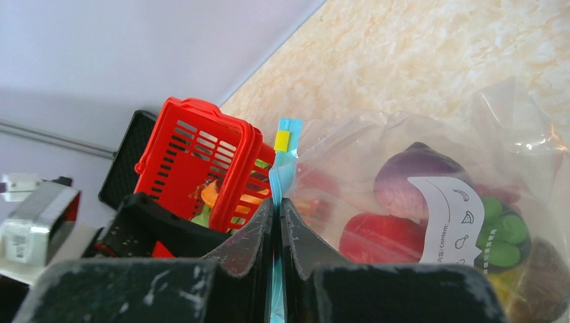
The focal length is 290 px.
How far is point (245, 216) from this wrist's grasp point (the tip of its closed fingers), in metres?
0.23

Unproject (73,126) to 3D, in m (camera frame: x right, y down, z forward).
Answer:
(-0.671, -0.118, 0.911)

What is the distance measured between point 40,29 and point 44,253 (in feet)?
2.38

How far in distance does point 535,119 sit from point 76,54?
93.0 cm

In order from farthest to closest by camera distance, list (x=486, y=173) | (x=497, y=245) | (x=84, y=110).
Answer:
(x=84, y=110) > (x=486, y=173) > (x=497, y=245)

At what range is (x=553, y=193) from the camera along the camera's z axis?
29.9cm

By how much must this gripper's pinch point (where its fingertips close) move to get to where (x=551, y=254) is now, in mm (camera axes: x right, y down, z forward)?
(265, 69, 133)

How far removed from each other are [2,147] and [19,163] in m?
0.06

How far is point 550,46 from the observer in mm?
350

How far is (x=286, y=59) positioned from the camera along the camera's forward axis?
0.74 metres

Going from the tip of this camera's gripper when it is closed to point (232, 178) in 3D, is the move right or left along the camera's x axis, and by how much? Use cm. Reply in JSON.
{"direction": "left", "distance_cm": 5.5}

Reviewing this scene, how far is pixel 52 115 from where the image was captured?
33.92 inches

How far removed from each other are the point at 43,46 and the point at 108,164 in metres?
0.44

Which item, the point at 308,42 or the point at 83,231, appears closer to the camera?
the point at 83,231

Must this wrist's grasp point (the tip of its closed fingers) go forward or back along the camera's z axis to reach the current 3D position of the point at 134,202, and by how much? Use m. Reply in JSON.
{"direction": "forward", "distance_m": 0.109}

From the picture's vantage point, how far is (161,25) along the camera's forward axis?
699 millimetres

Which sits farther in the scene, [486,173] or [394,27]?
[394,27]

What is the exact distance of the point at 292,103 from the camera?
0.67 m

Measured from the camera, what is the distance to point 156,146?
556mm

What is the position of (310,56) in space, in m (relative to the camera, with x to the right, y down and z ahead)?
(0.058, -0.248, 0.671)

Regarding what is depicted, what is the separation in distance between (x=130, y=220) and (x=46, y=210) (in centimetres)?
7.9

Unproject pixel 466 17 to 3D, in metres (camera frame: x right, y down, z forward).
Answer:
(0.274, -0.220, 0.435)

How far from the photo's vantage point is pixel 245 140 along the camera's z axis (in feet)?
1.07

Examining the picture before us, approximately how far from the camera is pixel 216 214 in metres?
0.33

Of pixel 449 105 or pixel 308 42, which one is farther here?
pixel 308 42

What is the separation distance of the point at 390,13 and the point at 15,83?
940 mm

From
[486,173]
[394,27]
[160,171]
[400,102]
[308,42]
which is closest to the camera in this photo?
[486,173]
